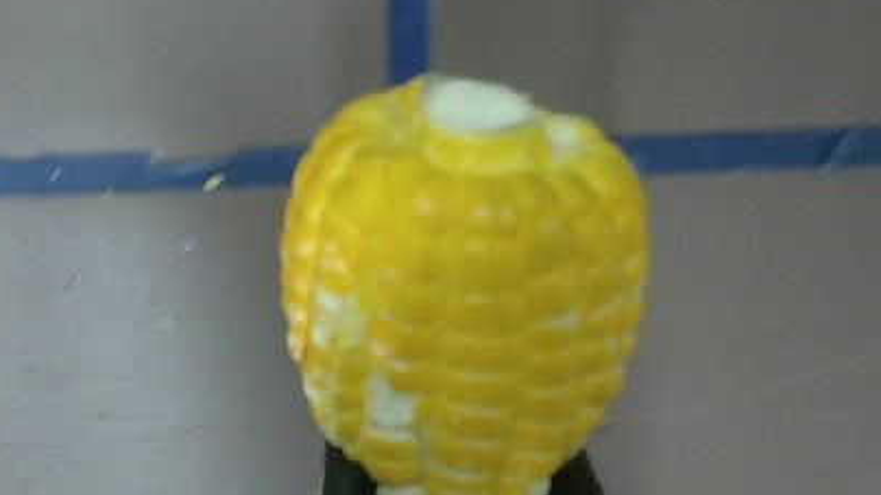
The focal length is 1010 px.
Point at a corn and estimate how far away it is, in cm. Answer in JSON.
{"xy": [463, 234], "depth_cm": 12.0}
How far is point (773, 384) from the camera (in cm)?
26.2
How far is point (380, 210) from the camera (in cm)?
12.4
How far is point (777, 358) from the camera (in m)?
0.260
